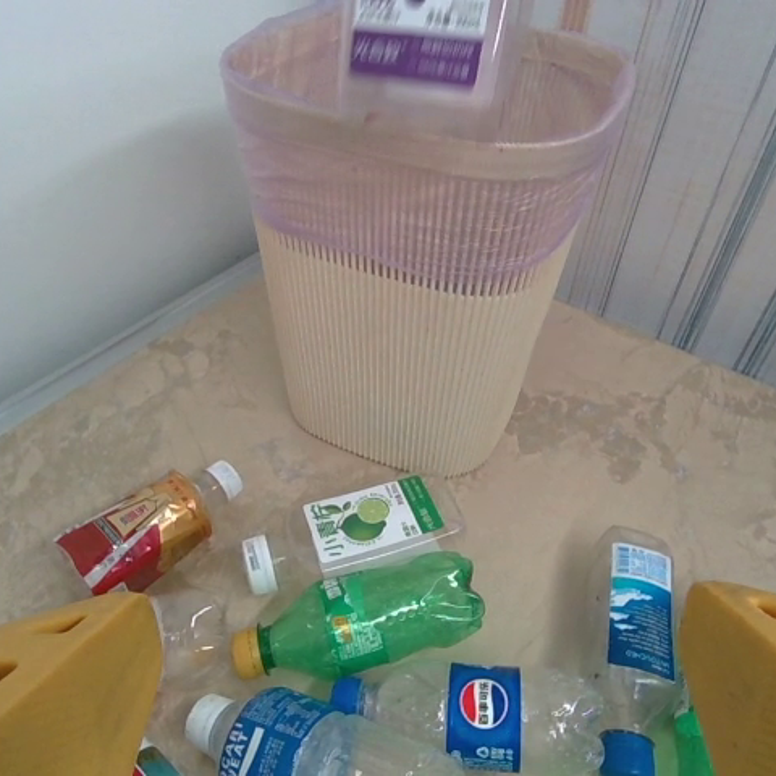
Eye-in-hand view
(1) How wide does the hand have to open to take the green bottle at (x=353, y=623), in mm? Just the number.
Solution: 57
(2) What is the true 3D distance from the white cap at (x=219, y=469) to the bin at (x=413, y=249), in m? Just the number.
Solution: 0.231
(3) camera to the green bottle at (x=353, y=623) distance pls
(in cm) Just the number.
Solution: 38.6
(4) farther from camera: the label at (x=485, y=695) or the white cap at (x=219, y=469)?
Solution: white cap
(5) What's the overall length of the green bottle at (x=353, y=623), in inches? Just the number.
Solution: 6.0
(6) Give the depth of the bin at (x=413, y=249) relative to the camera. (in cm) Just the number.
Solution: 38.1
